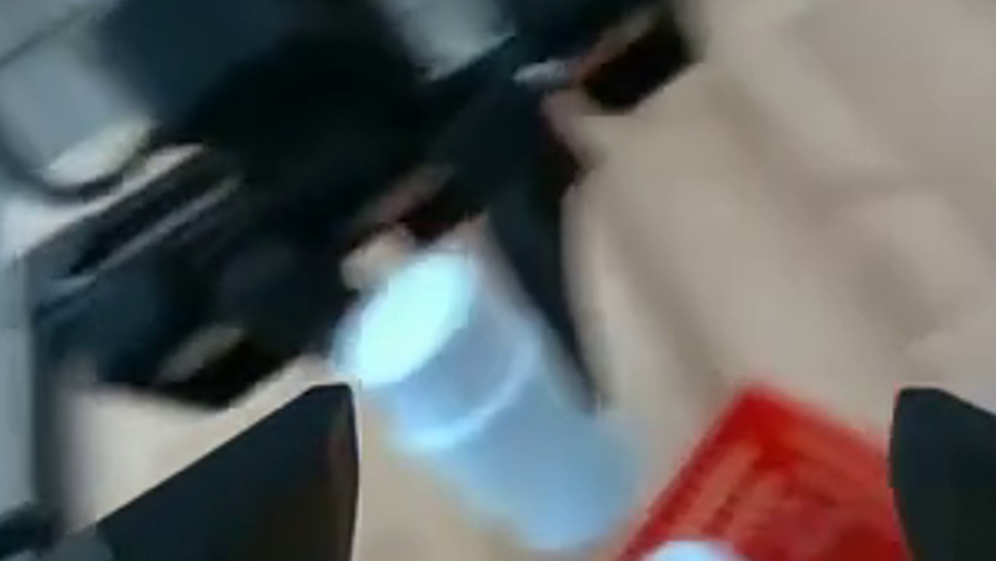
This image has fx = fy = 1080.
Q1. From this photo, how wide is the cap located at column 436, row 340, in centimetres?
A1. 3.5 centimetres.

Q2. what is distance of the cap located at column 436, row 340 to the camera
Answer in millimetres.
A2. 222 millimetres.

